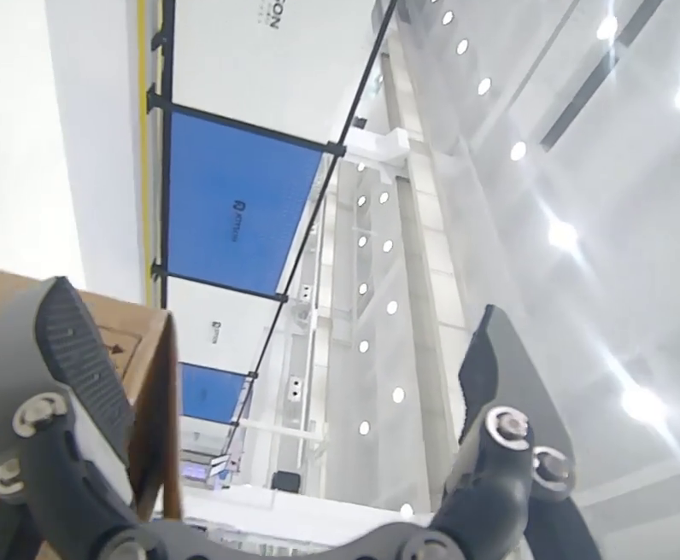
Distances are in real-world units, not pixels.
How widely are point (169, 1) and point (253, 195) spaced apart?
1156mm

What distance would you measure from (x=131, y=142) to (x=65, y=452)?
8.032ft

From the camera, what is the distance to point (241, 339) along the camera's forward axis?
3.726 meters

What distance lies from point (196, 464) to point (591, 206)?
17.844 feet

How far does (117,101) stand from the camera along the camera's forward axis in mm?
1819

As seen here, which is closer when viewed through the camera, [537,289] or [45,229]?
[45,229]

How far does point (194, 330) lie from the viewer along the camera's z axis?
3646 mm

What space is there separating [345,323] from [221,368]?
3337 millimetres

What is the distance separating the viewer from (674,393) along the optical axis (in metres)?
3.530

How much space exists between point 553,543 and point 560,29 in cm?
643.0

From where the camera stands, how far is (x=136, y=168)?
7.443 feet

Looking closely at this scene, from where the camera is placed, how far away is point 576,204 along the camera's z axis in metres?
4.691

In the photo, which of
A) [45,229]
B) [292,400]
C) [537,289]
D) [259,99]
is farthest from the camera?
[292,400]

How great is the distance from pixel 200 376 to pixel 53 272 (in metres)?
3.978

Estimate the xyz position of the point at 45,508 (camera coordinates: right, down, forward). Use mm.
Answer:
(-49, 38, 59)

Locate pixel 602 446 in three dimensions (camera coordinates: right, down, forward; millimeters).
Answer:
(2387, 1528, 3931)

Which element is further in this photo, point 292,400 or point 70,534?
point 292,400

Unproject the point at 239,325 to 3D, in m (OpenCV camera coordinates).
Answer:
(-0.892, 0.410, 3.587)

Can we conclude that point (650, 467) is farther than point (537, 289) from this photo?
No

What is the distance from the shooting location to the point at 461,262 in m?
5.831

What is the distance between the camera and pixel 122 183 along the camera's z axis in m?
2.126

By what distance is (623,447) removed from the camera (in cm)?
376.8

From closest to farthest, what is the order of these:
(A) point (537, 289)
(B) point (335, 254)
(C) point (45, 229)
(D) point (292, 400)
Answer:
(C) point (45, 229)
(A) point (537, 289)
(D) point (292, 400)
(B) point (335, 254)
